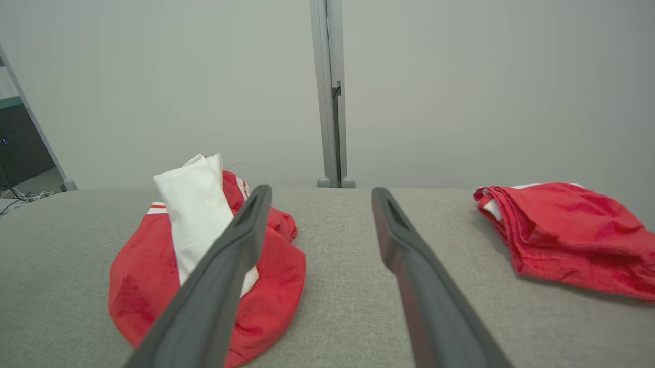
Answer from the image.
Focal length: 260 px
Question: Camera distance of the surface at (603, 56)? Give it in cm. Return JSON.
Answer: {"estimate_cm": 48.7}

Question: I'm wondering how far the surface at (381, 66) is from the surface at (306, 59). Give it in cm. Return JSON.
Answer: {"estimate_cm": 17.1}

Question: Which has the lower depth value, the surface at (534, 182) or the surface at (48, 227)? Return JSON.
Answer: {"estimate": "surface at (48, 227)"}

Question: what is distance of the surface at (493, 152) to the camera
Give it in cm. Return JSON.
Answer: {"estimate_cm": 61.7}

Question: Now determine: the surface at (306, 59) or the surface at (48, 262), which is farther from the camera? Return JSON.
Answer: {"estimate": "surface at (306, 59)"}

Question: Quick one: depth of the surface at (381, 66)? Give it in cm. Return JSON.
Answer: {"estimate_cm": 56.8}

Question: Taking depth into account, what's the distance between the surface at (493, 152) and the surface at (603, 56)? Give it in cm. Return JSON.
Answer: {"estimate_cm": 27.4}

